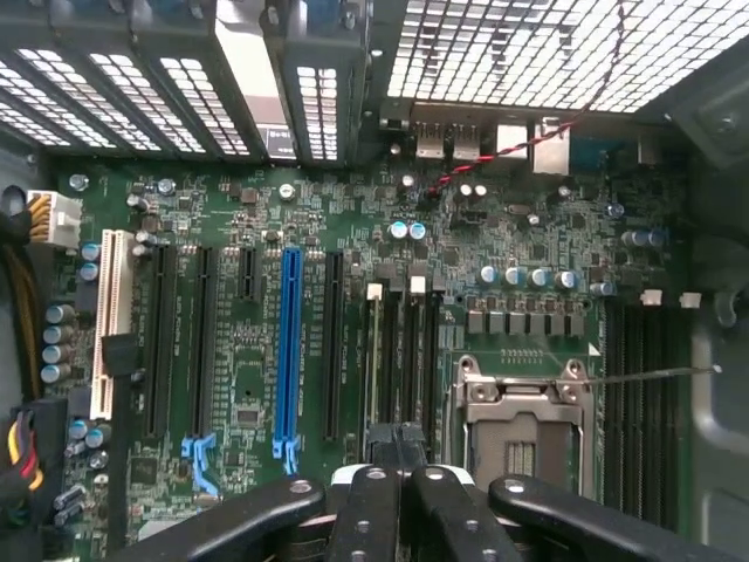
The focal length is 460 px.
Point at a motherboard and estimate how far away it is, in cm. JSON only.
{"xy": [300, 307], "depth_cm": 22.3}
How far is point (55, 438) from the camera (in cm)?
20.5
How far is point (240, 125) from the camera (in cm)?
18.4
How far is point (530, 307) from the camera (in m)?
0.234
